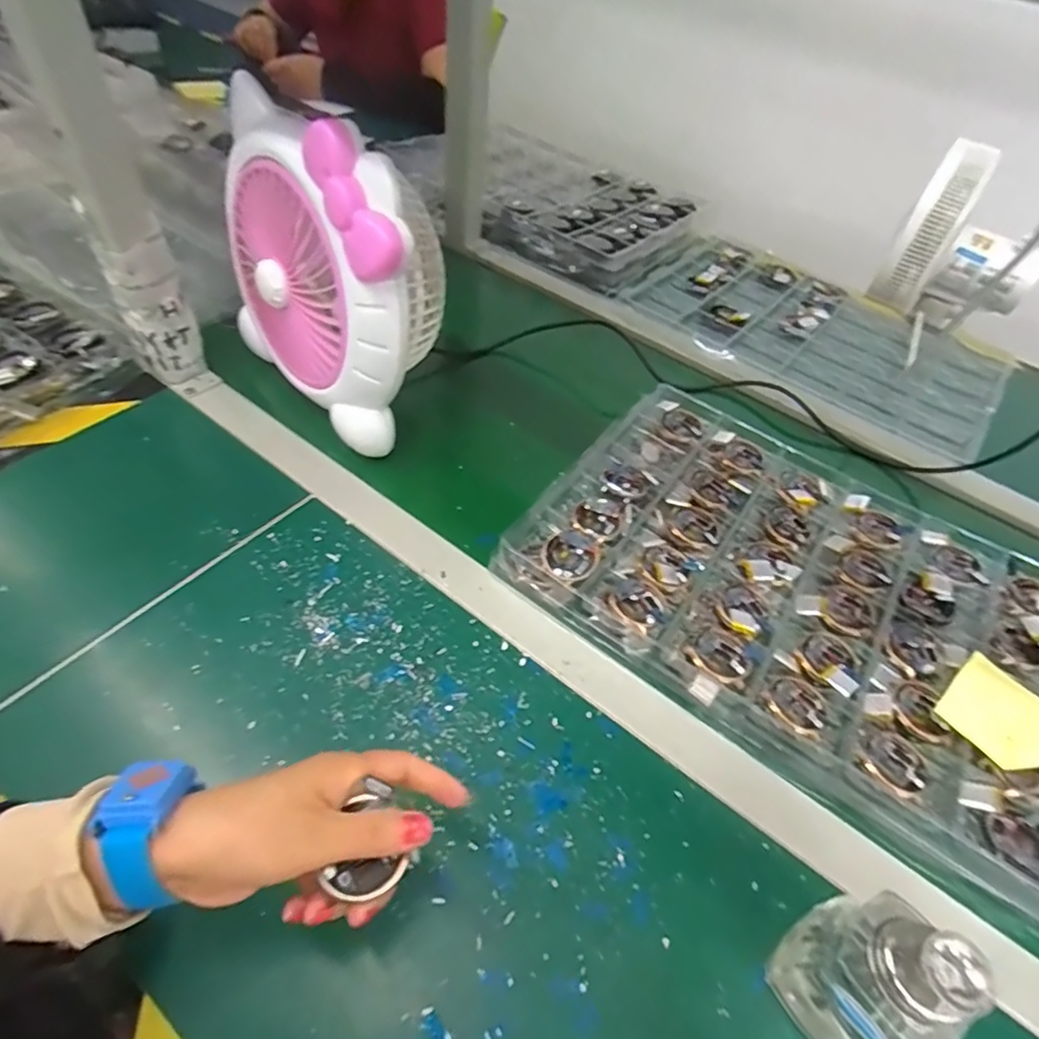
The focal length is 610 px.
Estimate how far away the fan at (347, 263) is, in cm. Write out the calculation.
Edge pixels: (237, 71), (384, 456)
True span ≈ 37.0 cm
Span in the image = √((384 - 237)² + (456 - 71)²) = 412 px
Distance from the camera = focal length × true span / span in the image = 610 × 37.0 / 412 = 54.8 cm
